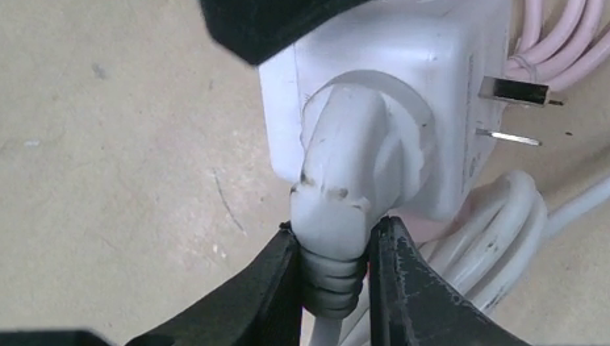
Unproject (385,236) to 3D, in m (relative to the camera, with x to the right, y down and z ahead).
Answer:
(0.018, 0.014, 0.126)

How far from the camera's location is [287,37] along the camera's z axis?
0.11m

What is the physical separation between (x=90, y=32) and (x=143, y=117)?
0.180 feet

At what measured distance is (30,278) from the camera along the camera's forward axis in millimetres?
316

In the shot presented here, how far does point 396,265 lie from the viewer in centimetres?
11.0

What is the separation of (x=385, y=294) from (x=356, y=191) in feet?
0.09

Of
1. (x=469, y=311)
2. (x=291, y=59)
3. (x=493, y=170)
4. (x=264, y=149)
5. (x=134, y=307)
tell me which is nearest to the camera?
(x=469, y=311)

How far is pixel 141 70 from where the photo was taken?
0.29 meters

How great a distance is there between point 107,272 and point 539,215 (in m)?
0.22

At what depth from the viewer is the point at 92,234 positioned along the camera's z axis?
0.30m

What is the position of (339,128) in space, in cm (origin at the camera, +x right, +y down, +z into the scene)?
(0.8, -1.0, 11.9)

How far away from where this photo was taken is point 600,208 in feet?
0.74

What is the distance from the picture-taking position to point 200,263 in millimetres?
285

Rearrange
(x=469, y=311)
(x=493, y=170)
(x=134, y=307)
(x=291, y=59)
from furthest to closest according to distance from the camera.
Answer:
(x=134, y=307), (x=493, y=170), (x=291, y=59), (x=469, y=311)

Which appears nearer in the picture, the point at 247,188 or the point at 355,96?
the point at 355,96

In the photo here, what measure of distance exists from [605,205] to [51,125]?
27.3 cm

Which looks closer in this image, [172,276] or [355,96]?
[355,96]

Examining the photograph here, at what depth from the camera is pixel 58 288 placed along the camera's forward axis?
1.018 ft

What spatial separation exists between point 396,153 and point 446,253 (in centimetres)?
5.7

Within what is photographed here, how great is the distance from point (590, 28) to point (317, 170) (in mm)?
159

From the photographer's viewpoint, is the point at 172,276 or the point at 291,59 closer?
the point at 291,59

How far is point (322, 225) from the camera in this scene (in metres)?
0.12

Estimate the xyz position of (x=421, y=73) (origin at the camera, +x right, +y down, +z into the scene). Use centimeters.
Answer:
(2.7, -2.3, 12.8)
